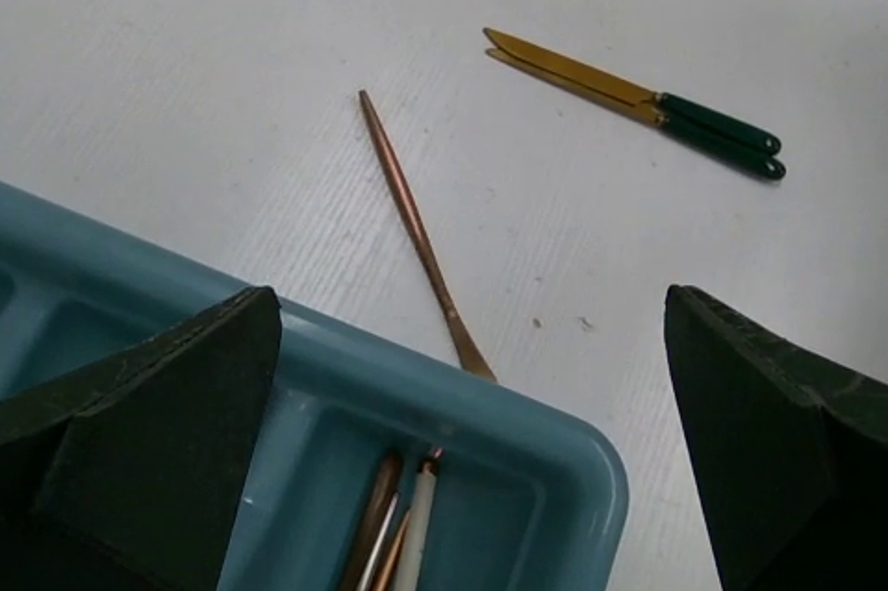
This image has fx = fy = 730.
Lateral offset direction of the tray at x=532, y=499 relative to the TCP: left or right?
right
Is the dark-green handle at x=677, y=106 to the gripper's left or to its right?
right
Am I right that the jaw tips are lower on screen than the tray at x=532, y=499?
no
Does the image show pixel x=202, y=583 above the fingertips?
no
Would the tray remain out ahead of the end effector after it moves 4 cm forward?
no
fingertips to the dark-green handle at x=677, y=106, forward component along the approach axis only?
25.4 cm
